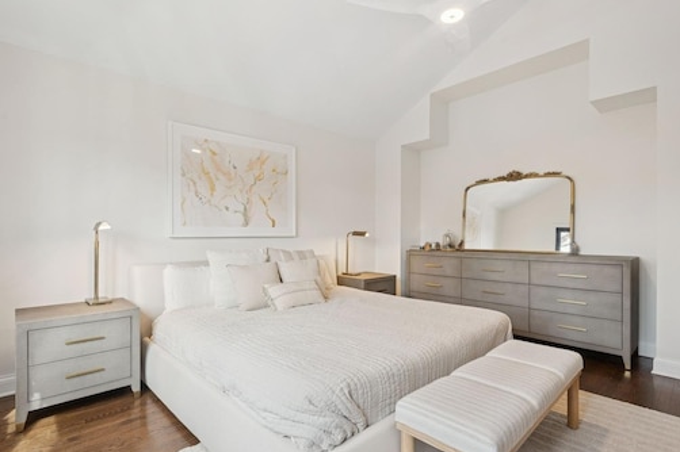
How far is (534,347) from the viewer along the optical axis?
6.72 ft

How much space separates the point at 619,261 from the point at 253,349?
9.60ft

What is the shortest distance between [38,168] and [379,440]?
2.83 m

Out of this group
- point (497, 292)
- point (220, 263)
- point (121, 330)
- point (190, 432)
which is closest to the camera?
point (190, 432)

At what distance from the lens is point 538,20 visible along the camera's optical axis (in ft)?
11.3

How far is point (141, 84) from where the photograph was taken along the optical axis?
119 inches

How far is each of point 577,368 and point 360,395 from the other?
1.27 metres

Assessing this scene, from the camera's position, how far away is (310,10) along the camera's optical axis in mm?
2915

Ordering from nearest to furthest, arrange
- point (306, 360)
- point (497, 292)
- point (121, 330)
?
point (306, 360) → point (121, 330) → point (497, 292)

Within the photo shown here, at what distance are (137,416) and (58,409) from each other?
0.55 metres

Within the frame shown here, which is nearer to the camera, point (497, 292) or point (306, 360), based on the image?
point (306, 360)

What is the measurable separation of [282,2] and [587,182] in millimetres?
3231

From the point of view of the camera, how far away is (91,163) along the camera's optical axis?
2.77 metres

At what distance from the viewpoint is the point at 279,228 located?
3869mm

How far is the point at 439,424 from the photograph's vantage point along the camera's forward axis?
1.33 metres

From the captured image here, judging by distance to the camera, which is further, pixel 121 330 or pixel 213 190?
pixel 213 190

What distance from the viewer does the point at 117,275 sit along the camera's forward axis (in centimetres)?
288

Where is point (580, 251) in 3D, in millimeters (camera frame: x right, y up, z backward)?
(2405, -254, -3577)

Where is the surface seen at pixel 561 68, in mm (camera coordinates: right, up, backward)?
(2254, 1601, -3686)

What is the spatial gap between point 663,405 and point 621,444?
76 cm

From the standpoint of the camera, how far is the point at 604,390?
2.53m

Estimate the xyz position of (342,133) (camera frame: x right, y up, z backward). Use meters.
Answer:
(0.03, 1.15, -4.53)

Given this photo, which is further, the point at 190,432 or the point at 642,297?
the point at 642,297
